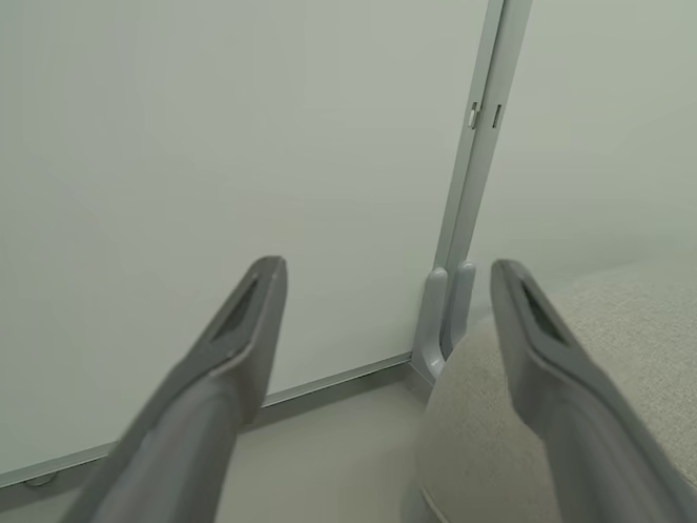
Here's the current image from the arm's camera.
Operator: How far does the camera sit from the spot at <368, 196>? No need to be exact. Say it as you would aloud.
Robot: sixty-eight centimetres
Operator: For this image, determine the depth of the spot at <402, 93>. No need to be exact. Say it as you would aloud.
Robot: sixty-three centimetres
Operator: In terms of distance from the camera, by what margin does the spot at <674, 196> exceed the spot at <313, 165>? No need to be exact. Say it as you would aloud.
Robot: fifty-one centimetres
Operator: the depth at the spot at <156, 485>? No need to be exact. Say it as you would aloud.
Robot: six centimetres
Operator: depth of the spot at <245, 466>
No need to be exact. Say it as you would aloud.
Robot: seventy-two centimetres
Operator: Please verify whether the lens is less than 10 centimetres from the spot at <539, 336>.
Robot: yes
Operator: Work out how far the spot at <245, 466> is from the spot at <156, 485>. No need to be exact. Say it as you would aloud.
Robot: seventy-one centimetres
